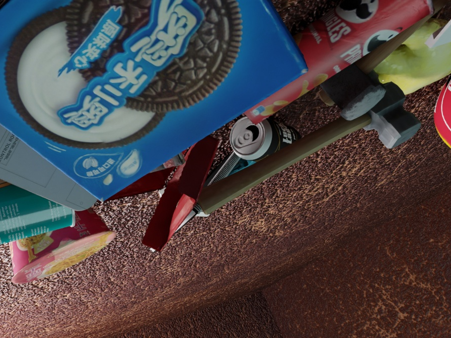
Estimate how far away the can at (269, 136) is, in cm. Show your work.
Opposite edges: (229, 136), (300, 136)
Physical span across the line of sight ~ 11.6 cm
Span in the image = 300 - 229 = 71 px
Focal length ~ 460 px
Depth = focal length * physical span / span in the image = 460 * 11.6 / 71 = 75.2 cm
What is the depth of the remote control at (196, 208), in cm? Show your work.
Opposite edges: (158, 190), (208, 215)
Physical span across the line of sight ~ 10.9 cm
Span in the image = sqrt((208 - 158)**2 + (215 - 190)**2) = 56 px
Depth = focal length * physical span / span in the image = 460 * 10.9 / 56 = 89.5 cm
